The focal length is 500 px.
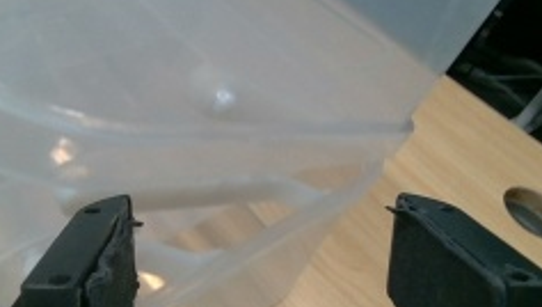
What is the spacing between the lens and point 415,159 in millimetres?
388

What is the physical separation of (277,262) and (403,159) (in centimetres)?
19.9

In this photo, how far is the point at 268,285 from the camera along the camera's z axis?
0.231 metres

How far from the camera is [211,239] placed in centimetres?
28.4

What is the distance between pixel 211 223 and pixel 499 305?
0.232 meters

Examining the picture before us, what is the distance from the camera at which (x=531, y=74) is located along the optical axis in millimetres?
1939

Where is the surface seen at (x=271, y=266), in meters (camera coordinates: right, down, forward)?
(0.000, 0.049, 0.214)

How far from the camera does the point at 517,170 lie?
412 mm

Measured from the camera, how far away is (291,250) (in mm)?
217

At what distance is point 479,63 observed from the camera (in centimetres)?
192.1

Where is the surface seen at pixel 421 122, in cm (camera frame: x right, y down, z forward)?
(12.2, -2.4, 42.4)

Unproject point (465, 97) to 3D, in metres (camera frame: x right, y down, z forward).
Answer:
(0.172, -0.049, 0.469)

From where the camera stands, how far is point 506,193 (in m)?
0.393

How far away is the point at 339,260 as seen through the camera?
299 millimetres
